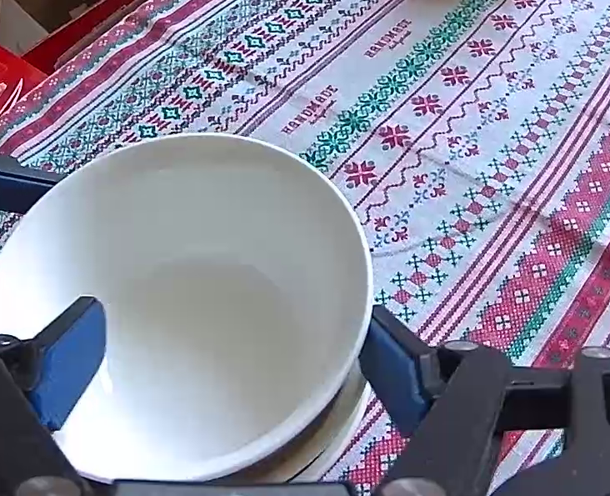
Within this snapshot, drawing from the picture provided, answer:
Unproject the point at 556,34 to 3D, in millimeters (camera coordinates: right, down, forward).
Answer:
(153, -122, 334)

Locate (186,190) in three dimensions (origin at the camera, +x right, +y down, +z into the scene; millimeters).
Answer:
(-34, -16, 176)

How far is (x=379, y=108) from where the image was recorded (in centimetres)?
32.1

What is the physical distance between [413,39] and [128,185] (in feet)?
0.762

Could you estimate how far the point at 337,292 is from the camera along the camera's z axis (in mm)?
155

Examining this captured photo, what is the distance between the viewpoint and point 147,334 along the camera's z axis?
0.583 ft

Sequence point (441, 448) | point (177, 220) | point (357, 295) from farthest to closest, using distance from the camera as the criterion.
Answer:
point (177, 220)
point (357, 295)
point (441, 448)

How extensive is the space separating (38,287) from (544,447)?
0.600 ft

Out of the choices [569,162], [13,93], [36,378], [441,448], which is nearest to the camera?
[441,448]

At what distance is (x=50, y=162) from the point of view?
0.340 metres

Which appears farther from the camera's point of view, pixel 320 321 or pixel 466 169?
pixel 466 169

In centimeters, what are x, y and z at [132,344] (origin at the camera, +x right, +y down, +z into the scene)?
(-5.0, 2.9, 17.6)

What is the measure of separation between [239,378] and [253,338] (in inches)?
0.47

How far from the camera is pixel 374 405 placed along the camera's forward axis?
23.7cm

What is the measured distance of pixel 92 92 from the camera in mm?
368

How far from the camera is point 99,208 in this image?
17.3cm

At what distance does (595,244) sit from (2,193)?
9.40 inches

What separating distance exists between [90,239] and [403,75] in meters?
0.221

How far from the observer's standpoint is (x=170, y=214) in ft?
0.581

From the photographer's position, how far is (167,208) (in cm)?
17.7

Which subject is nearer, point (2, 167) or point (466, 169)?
point (2, 167)

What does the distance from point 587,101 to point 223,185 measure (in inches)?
8.74

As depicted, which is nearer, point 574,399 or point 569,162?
point 574,399
